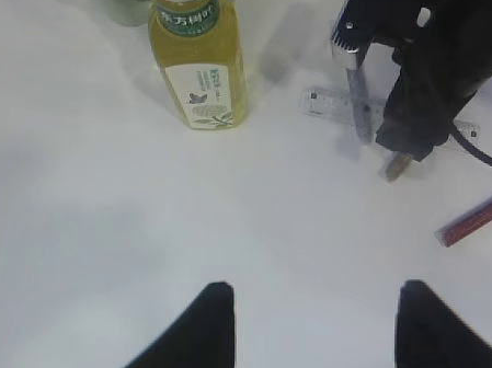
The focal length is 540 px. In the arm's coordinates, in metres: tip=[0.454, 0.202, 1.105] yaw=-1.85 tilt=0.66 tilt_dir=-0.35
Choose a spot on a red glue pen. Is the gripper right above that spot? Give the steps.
Red glue pen: at (490, 213)
Where the gripper would land: (285, 330)
Offset right in the picture ~ 0.177 m
Offset up in the picture ~ 0.102 m
Picture right, in the arm's axes = (cos(yaw), sin(yaw)) = (cos(-1.85), sin(-1.85)) = (-0.276, -0.961)
Picture up, in the arm's axes = (-sin(yaw), cos(yaw)) = (0.961, -0.276)
Move = offset right * picture right + offset up * picture up = 0.177 * (-0.276, -0.961) + 0.102 * (0.961, -0.276) = (0.049, -0.198) m
Goal = tip + move = (0.454, 0.202) + (0.049, -0.198) = (0.503, 0.004) m
Distance to move = sqrt(0.049**2 + (-0.198)**2) = 0.204 m
Lined up (within 0.02 m)? 0.204 >= 0.02, so no
